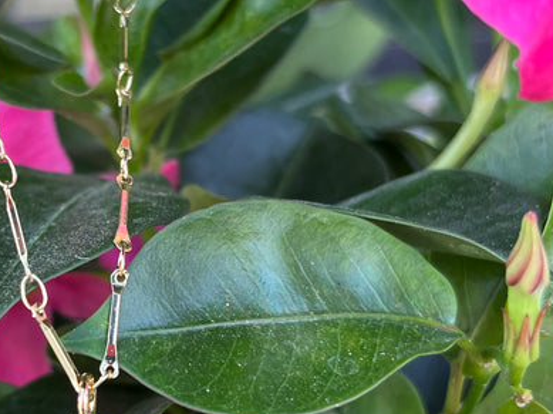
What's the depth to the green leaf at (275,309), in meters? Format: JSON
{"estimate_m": 0.192}
